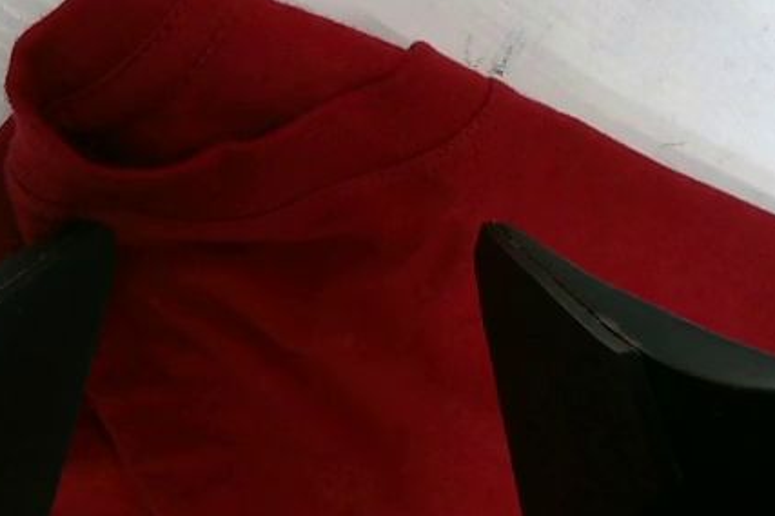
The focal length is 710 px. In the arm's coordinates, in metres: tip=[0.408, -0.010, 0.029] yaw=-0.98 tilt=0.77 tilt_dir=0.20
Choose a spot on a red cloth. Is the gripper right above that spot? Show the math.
Red cloth: at (296, 175)
Going straight down, the gripper lands at: (284, 231)
Gap right in the picture: about 0.003 m
Gap up in the picture: about 0.013 m
Picture right, in the arm's axes = (cos(yaw), sin(yaw)) = (cos(-0.98), sin(-0.98)) = (0.557, -0.830)
Picture up, in the arm's axes = (-sin(yaw), cos(yaw)) = (0.830, 0.557)
Move = gap right * picture right + gap up * picture up = 0.003 * (0.557, -0.830) + 0.013 * (0.830, 0.557) = (0.012, 0.005) m
Goal = tip + move = (0.408, -0.010) + (0.012, 0.005) = (0.420, -0.005) m
Distance to move = sqrt(0.012^2 + 0.005^2) = 0.013 m
Lined up (within 0.02 m)? 0.013 < 0.02, so yes
